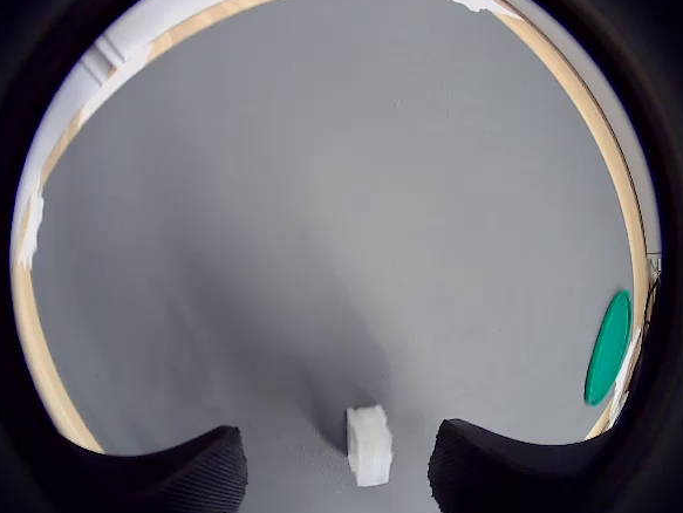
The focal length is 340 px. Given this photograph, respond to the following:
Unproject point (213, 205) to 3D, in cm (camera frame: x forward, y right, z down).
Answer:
(10.4, -4.3, -1.7)

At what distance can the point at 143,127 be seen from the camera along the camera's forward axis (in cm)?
10.4

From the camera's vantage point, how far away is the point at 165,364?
3.86 inches

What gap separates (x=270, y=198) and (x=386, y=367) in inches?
2.66

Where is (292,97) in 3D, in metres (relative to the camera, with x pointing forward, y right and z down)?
(0.110, -0.018, -0.060)

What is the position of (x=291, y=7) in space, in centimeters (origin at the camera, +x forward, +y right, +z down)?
(11.5, -2.6, -13.3)

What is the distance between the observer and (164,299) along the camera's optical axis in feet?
0.329

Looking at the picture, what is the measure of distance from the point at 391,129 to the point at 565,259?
0.098 meters

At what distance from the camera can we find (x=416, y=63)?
11.6 cm

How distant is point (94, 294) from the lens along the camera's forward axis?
9.7 cm

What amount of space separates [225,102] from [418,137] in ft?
0.248

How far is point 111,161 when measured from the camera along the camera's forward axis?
0.102 m

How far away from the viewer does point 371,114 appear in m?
0.112

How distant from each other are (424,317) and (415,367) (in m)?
0.017

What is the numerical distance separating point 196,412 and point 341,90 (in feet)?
0.441

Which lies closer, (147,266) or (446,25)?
(147,266)

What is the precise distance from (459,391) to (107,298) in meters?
0.144

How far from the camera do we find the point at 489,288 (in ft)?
0.361

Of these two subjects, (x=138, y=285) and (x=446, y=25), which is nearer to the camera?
(x=138, y=285)

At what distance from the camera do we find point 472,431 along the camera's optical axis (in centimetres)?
6.4
